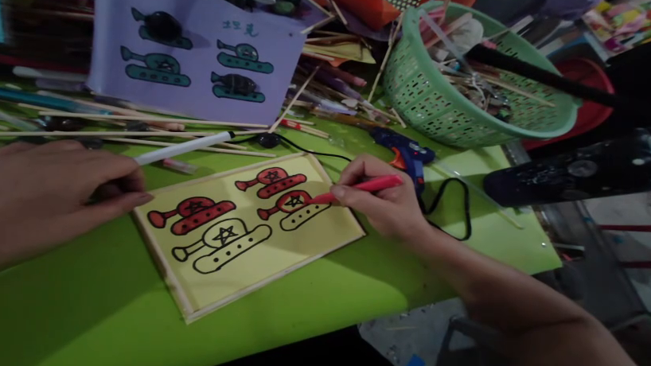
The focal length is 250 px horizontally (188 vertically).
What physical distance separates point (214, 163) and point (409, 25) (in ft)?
1.044

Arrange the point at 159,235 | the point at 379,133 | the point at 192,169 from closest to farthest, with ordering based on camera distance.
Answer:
the point at 159,235
the point at 192,169
the point at 379,133

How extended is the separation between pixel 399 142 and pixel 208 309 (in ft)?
1.048

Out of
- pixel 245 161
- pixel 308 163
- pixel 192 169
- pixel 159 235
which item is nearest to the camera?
pixel 159 235

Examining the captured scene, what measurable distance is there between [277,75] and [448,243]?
0.293m

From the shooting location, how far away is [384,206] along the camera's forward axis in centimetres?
22.1

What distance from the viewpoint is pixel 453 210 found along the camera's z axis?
370mm

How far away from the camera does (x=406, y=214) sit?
23.3 cm

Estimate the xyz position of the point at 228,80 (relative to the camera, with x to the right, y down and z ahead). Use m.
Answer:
(-0.100, -0.141, 0.247)

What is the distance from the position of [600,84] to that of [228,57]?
1.165 meters

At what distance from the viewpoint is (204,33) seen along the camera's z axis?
22.5cm

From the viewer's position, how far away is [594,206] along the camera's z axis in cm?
244.9

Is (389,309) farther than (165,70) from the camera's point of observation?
Yes

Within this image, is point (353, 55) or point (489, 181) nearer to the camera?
point (353, 55)

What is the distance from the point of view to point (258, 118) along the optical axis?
27.8 centimetres

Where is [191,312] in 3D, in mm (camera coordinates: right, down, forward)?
(-108, 137, 203)

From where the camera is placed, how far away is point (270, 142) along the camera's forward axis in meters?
0.284

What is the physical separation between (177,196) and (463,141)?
38.1 cm

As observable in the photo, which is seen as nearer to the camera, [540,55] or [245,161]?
[245,161]

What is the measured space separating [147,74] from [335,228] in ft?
0.902

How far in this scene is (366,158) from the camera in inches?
9.12

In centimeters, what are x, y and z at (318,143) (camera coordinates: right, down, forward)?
(-1.0, -6.7, 31.5)

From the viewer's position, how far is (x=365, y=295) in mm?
270
